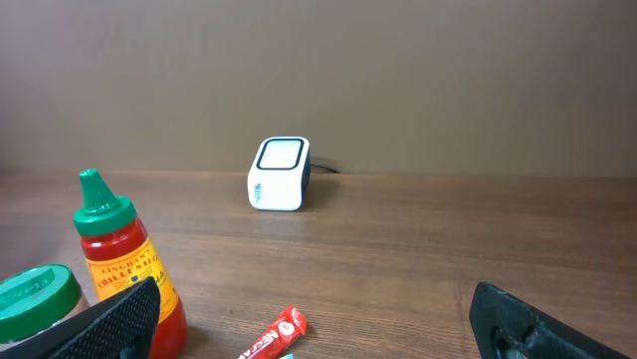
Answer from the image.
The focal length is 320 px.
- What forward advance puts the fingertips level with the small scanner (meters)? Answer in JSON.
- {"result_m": 0.38}
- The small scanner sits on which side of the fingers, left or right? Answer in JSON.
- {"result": "left"}
